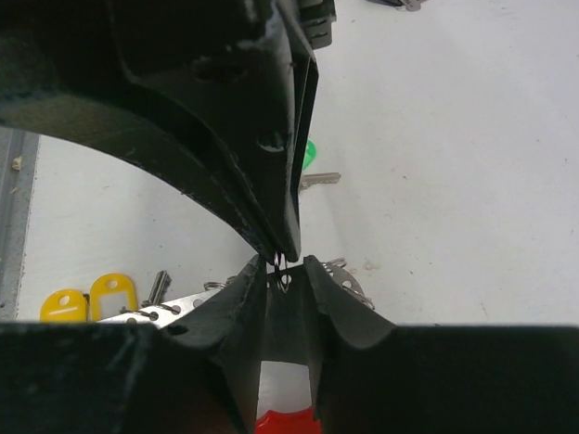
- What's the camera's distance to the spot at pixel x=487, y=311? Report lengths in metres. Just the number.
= 0.228
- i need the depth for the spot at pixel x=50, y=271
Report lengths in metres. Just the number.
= 0.199
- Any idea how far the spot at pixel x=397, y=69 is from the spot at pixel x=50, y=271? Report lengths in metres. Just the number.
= 0.320
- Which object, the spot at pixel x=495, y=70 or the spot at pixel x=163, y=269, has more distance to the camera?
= spot at pixel x=495, y=70
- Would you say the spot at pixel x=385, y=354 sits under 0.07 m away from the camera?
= Yes.
